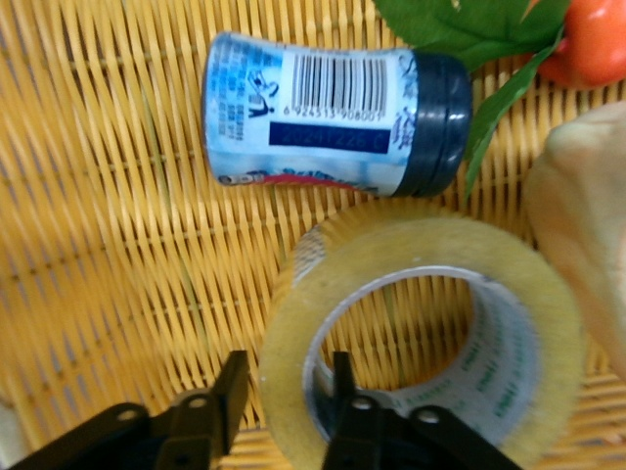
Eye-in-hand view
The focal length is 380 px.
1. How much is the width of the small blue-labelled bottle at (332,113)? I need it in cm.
3.9 centimeters
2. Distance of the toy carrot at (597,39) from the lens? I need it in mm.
116 millimeters
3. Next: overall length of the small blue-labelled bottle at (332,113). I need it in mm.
78 millimeters
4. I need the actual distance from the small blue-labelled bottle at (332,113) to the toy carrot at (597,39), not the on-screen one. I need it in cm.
8.6 centimeters
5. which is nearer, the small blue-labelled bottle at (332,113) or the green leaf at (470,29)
the small blue-labelled bottle
